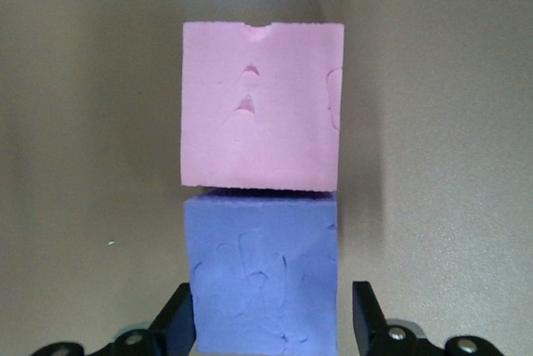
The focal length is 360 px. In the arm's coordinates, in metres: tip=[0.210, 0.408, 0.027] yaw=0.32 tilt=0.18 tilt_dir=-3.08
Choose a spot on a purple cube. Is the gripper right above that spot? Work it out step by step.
Purple cube: pixel (260, 291)
Where the gripper would land: (275, 294)
Offset right in the picture ≈ 0.000 m
Offset up in the picture ≈ 0.012 m
Picture right, in the arm's axes = (cos(yaw), sin(yaw)) = (cos(0.32), sin(0.32)) = (0.949, 0.315)
Picture up, in the arm's axes = (-sin(yaw), cos(yaw)) = (-0.315, 0.949)
Move = offset right × picture right + offset up × picture up = 0.000 × (0.949, 0.315) + 0.012 × (-0.315, 0.949) = (-0.004, 0.011) m
New position = tip + move = (0.210, 0.408) + (-0.004, 0.011) = (0.206, 0.419) m
Distance to move = √((-0.004)² + 0.011²) = 0.012 m
Lined up (within 0.02 m)? 0.012 < 0.02, so yes
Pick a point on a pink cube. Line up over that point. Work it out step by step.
Pink cube: pixel (262, 105)
Where the gripper would land: (275, 294)
Offset right in the picture ≈ 0.002 m
Offset up in the picture ≈ 0.083 m
Picture right, in the arm's axes = (cos(yaw), sin(yaw)) = (cos(0.32), sin(0.32)) = (0.949, 0.315)
Picture up, in the arm's axes = (-sin(yaw), cos(yaw)) = (-0.315, 0.949)
Move = offset right × picture right + offset up × picture up = 0.002 × (0.949, 0.315) + 0.083 × (-0.315, 0.949) = (-0.024, 0.079) m
New position = tip + move = (0.210, 0.408) + (-0.024, 0.079) = (0.186, 0.487) m
Distance to move = √((-0.024)² + 0.079²) = 0.083 m
Lined up to begin with (within 0.02 m)? 0.083 ≥ 0.02, so no
